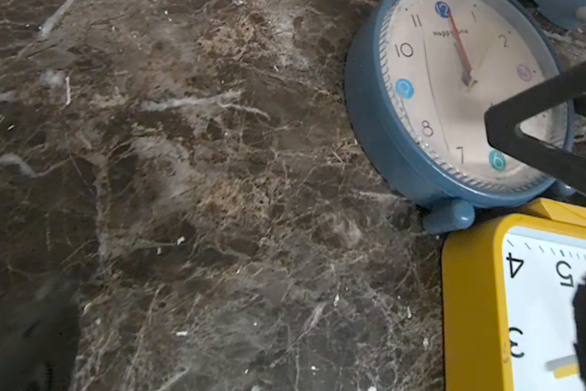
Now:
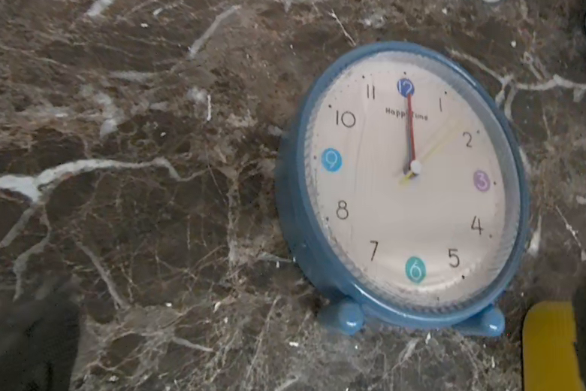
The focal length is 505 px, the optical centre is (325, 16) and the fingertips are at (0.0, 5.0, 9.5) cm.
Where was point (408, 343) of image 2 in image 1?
[314, 309]
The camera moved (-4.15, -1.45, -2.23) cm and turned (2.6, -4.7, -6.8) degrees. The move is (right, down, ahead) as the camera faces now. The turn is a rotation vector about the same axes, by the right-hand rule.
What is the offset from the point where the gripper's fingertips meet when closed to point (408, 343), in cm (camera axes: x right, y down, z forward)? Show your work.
Same point in image 1: (314, 309)
Lens distortion: small
Corrected for the turn = (314, 309) rotated by (-2.6, 4.7, 6.8) degrees = (319, 339)
Parallax in x = 319 - 408 = -89 px
Pixels from centre = 319 - 325 = -6 px
Depth = (focal length * move right - pixels from centre * move ahead) / parallax = (505 * (-4.15) - (-6) * (-2.23)) / (-89) = (-2095.75 - 13.38) / (-89) = -2109.13 / (-89) = 23.7 cm
Right of the camera ≈ 3.9 cm
Down from the camera ≈ 14.4 cm
From the fingertips = (right, down, depth) - fingertips = (3.9, 14.4, 23.7) - (0.0, 5.0, 9.5) = (3.9, 9.4, 14.2) cm
Is that point where the fingertips would close? no
